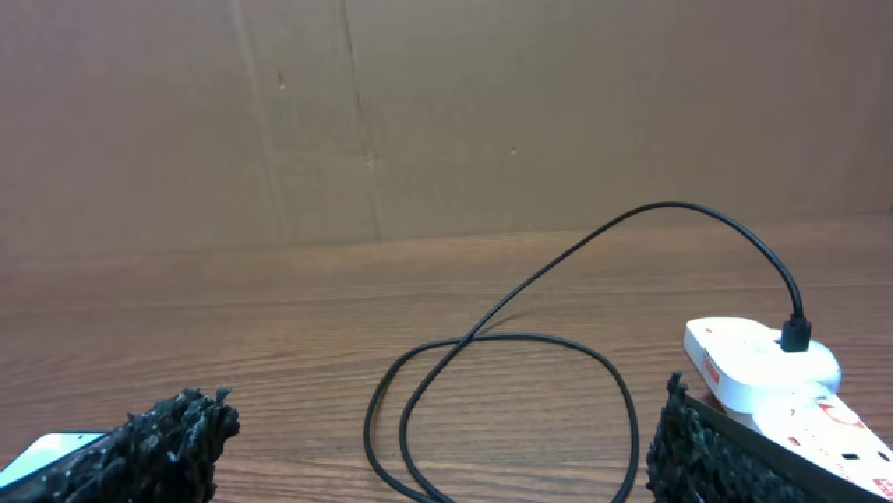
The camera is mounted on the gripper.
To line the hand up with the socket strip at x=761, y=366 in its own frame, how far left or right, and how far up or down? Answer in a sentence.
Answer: Shift 196 mm right and 110 mm down.
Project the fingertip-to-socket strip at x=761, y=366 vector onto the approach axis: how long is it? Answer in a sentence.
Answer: It's 152 mm.
